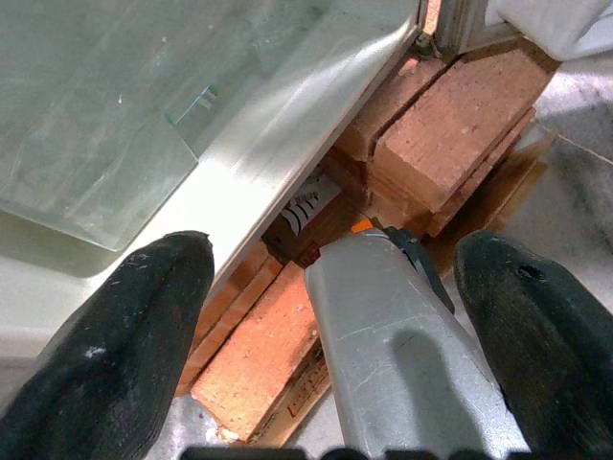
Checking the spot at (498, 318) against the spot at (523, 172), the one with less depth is the spot at (498, 318).
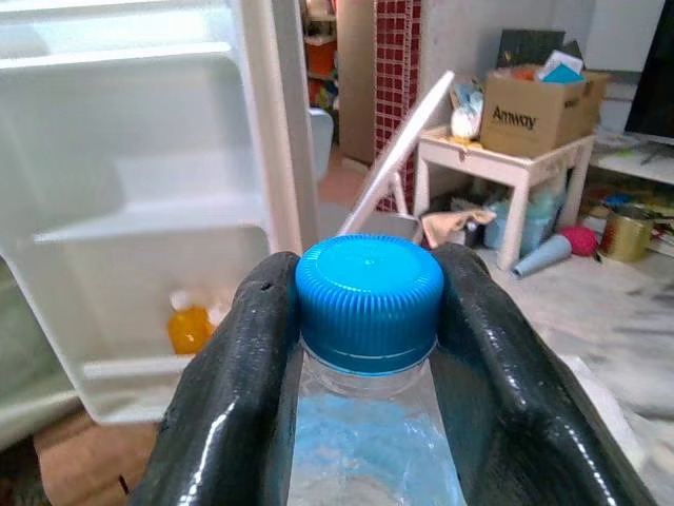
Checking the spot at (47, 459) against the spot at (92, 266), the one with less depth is the spot at (92, 266).
